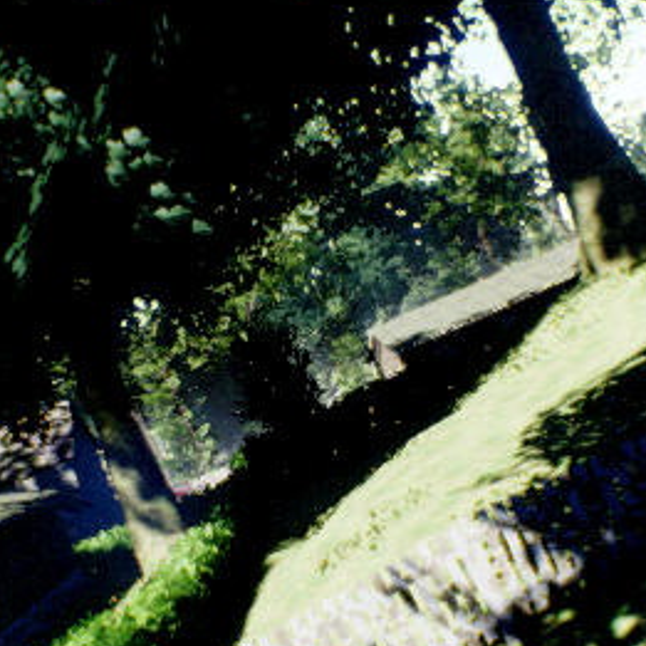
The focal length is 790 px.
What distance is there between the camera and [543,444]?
46.5 ft

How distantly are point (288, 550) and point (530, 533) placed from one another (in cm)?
1536

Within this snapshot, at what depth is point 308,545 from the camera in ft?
55.5

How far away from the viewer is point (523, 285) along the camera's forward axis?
5447 cm

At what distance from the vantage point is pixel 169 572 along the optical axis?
17.3 metres

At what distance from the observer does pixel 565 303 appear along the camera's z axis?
79.4 feet

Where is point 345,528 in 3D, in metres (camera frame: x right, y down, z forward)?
(0.45, 4.29, 16.00)

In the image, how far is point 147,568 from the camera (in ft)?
83.9

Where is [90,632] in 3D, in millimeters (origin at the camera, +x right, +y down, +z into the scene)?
(-3806, 5112, 12455)

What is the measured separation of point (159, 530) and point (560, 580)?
19.2 metres

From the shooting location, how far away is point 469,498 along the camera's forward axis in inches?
529

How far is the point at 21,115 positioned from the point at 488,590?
1306 cm

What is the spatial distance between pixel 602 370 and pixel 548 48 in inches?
435

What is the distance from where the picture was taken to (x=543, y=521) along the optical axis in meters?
8.47

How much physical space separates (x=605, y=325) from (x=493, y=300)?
34.9 metres

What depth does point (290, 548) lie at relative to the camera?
76.9ft

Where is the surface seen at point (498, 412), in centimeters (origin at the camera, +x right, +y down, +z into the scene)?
(402, 214, 1825)
